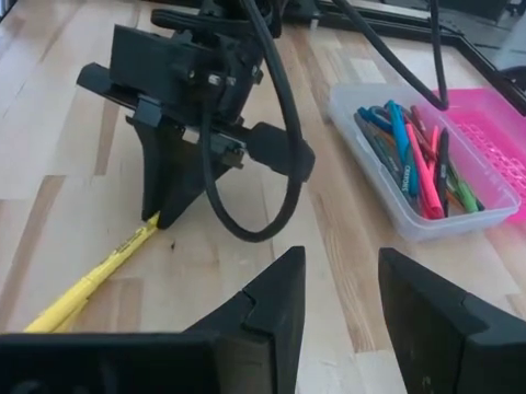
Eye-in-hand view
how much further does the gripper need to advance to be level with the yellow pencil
7.8 centimetres
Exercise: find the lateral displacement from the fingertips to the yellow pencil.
left 16.3 centimetres
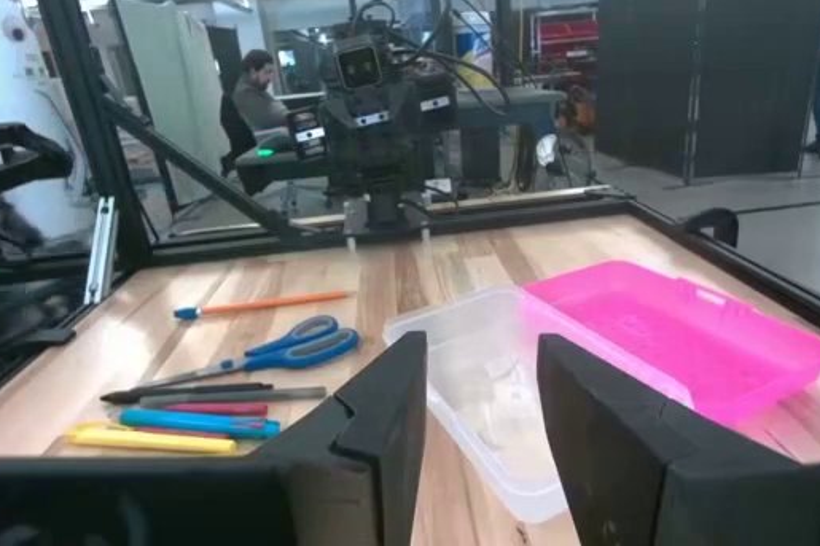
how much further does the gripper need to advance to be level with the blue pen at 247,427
20.5 centimetres
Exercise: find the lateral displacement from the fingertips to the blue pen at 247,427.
left 14.4 centimetres
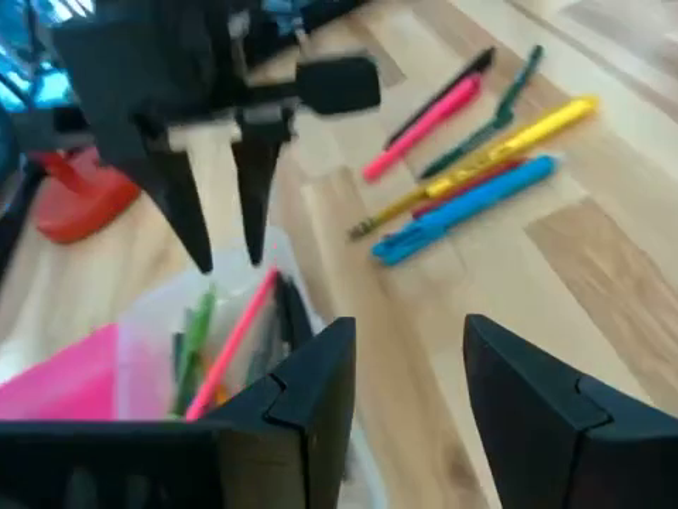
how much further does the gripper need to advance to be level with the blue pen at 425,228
19.9 centimetres
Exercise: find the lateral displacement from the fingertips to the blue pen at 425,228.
right 2.6 centimetres
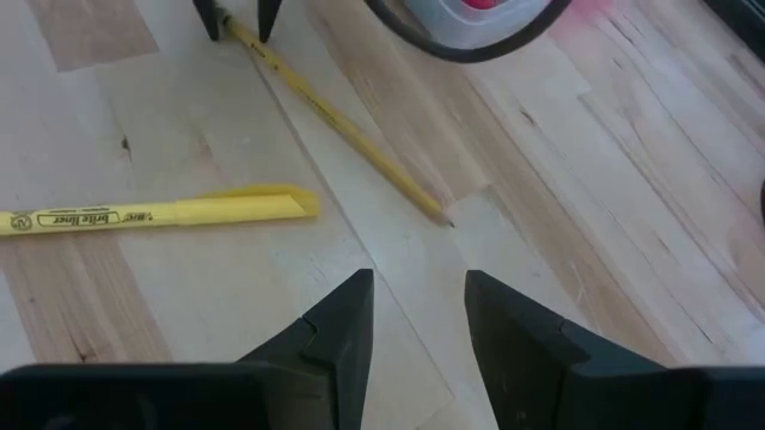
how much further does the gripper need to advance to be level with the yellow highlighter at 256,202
7.7 centimetres
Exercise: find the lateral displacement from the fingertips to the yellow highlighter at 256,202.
left 7.0 centimetres
